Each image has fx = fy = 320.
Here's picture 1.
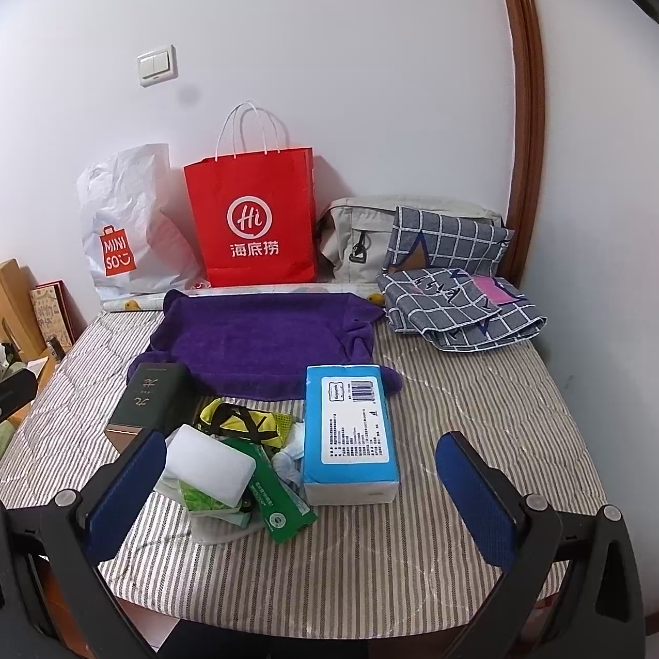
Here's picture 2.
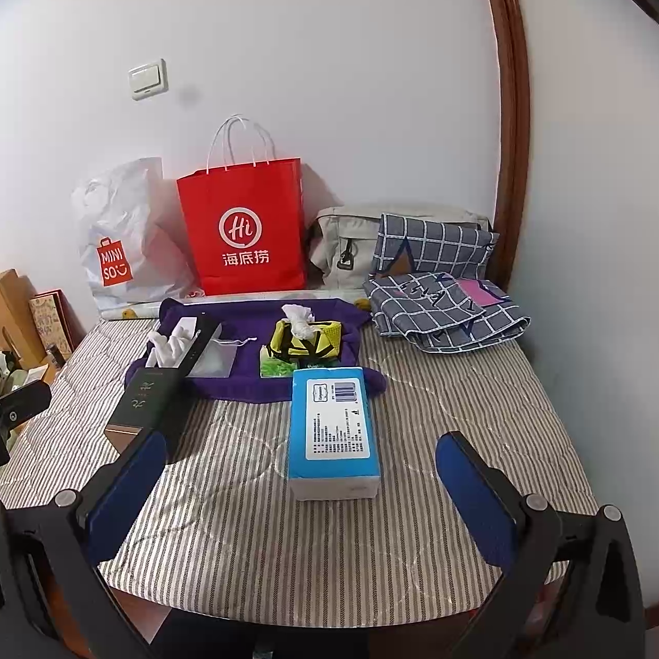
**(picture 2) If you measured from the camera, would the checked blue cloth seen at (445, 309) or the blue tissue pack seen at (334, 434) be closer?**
the blue tissue pack

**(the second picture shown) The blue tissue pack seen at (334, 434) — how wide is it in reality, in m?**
approx. 0.089 m

